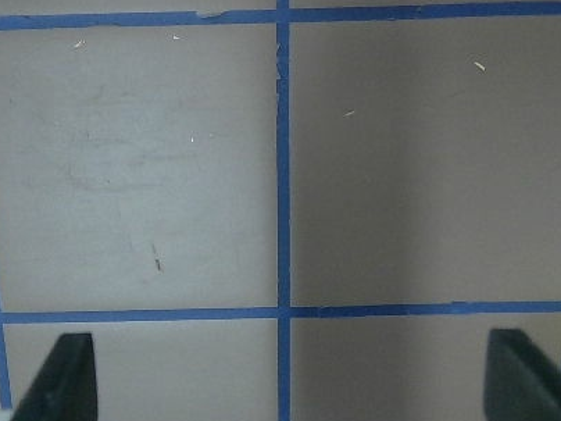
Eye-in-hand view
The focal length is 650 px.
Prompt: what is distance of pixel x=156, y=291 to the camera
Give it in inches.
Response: Approximately 20.9 inches.

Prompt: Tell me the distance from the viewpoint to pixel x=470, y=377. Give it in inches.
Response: It's about 22.3 inches away.

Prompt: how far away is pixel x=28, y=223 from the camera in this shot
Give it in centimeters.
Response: It's roughly 51.0 centimeters from the lens.

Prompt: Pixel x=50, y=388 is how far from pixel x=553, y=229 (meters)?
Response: Around 0.489 meters, point to point.

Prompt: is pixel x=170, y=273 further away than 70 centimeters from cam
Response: no

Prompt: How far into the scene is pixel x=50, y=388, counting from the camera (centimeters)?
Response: 11.7 centimeters.

